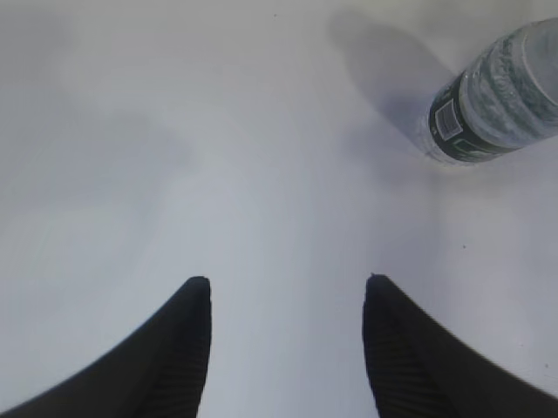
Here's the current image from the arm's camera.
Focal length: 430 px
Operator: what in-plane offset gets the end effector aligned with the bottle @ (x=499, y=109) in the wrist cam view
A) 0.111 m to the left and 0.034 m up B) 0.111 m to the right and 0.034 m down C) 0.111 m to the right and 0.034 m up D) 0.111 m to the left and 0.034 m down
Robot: C
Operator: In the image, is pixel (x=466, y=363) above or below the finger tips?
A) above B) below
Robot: B
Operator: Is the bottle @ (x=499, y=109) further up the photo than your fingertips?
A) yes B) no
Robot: A
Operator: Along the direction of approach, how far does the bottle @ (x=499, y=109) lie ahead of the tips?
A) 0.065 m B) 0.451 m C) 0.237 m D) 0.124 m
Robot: D
